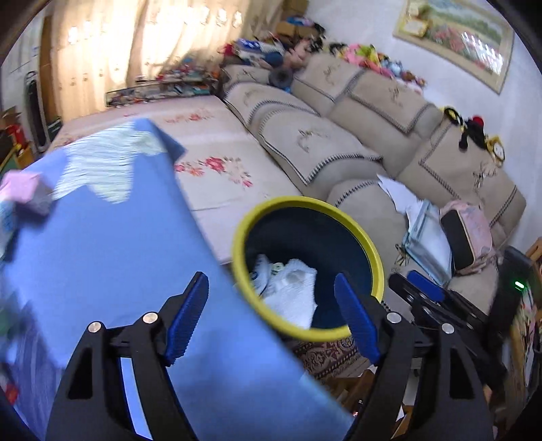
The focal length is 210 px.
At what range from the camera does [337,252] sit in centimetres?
38.2

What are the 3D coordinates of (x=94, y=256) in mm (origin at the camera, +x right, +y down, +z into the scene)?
(-179, 34, 155)

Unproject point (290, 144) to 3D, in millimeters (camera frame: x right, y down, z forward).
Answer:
(117, -434, 1084)

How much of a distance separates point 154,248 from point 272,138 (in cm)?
116.1

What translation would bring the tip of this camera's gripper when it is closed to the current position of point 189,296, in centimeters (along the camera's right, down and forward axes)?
(-3.6, -0.1, -4.3)

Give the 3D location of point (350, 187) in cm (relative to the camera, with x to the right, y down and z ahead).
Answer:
(35.4, -15.8, 85.6)

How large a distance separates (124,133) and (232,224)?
667 millimetres

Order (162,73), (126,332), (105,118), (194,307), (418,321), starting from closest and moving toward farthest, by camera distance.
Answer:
(126,332) < (194,307) < (418,321) < (105,118) < (162,73)

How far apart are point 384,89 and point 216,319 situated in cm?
163.6

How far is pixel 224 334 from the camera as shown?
152mm

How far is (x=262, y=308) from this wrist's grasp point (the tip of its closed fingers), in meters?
0.102

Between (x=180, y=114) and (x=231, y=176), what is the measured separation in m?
1.000

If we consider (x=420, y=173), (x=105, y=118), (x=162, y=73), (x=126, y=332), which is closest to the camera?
(x=126, y=332)

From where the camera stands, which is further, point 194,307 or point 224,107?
point 224,107

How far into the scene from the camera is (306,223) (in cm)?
38.0

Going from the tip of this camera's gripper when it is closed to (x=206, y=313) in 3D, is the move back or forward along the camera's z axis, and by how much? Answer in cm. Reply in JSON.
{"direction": "forward", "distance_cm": 3.0}

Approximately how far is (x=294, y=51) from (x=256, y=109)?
1.183 m

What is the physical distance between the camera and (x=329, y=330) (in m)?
0.215

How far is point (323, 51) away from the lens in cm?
152.8

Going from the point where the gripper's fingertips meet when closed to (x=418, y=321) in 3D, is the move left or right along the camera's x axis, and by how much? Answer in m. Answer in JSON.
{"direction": "right", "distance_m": 0.132}

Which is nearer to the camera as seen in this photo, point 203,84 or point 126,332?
point 126,332

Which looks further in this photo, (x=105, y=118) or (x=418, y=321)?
(x=105, y=118)

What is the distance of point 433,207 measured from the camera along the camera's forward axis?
2.557 ft

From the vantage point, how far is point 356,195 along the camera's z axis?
0.815 m

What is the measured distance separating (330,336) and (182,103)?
223.0 centimetres

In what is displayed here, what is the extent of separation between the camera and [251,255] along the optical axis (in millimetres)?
344

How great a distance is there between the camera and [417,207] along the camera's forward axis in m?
0.745
